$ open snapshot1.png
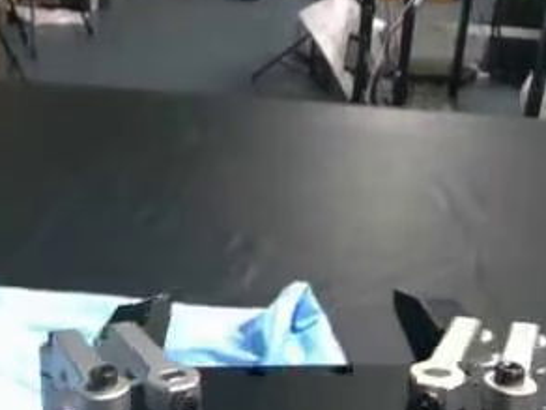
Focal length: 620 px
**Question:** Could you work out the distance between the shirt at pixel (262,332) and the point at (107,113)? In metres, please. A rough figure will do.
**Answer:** Around 0.3 metres.

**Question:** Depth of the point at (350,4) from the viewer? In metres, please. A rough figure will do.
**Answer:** Around 3.3 metres.

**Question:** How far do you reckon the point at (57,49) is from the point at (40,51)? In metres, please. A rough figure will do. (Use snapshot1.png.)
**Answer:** Around 0.1 metres.

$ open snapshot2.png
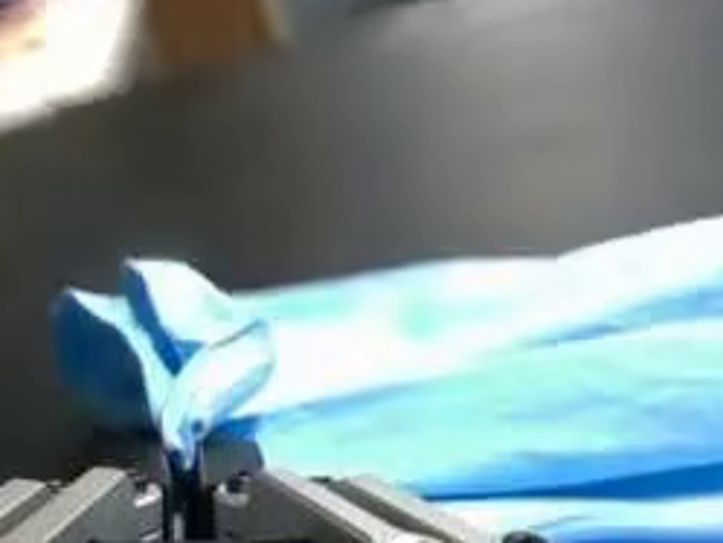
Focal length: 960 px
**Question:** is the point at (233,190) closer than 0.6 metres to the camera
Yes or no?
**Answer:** Yes.

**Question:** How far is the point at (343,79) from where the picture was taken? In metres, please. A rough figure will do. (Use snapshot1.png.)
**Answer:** Around 3.0 metres.

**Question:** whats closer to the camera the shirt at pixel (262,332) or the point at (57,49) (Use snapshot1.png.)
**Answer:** The shirt at pixel (262,332).

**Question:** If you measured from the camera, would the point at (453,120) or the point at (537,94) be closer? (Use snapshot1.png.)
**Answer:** The point at (453,120).

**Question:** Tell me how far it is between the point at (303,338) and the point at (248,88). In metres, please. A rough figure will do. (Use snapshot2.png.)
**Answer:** Around 0.3 metres.

